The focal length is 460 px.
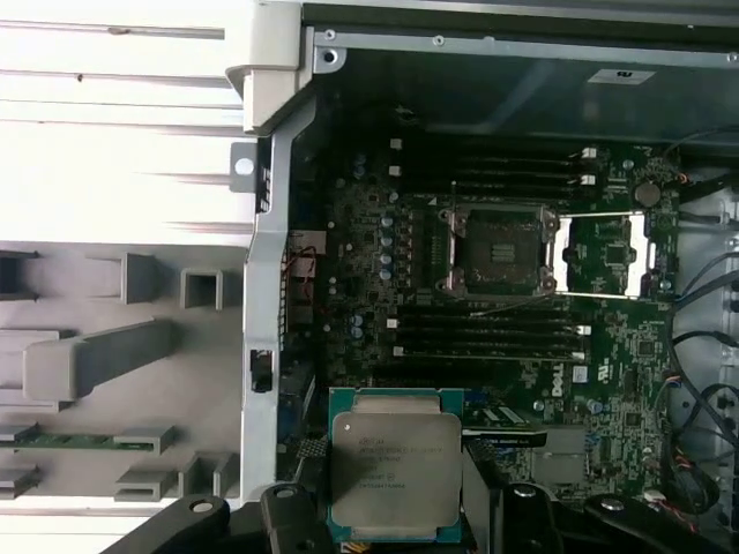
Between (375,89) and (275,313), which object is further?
(375,89)

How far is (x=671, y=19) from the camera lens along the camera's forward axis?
0.215m

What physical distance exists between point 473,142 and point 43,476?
1.447ft

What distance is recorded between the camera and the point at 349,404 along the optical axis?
0.148 metres

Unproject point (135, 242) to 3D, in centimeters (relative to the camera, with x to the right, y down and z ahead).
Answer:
(-19.1, -3.3, 37.2)

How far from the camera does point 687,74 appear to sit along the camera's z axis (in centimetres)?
24.4

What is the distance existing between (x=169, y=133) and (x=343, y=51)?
0.222 m

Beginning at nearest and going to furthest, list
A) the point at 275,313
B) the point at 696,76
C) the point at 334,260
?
1. the point at 275,313
2. the point at 696,76
3. the point at 334,260

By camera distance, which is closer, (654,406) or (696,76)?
(696,76)

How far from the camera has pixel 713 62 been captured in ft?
0.703

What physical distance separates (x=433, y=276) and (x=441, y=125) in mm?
116

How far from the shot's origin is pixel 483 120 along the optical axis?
1.103ft

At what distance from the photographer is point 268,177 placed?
22.5 cm

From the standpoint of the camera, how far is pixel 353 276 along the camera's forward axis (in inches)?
14.26

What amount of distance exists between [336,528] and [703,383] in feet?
1.248

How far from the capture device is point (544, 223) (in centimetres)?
36.0

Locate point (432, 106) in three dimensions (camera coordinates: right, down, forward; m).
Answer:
(0.043, -0.119, 0.309)

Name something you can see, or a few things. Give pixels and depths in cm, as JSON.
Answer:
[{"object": "green memory stick", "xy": [64, 439], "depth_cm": 36.0}]
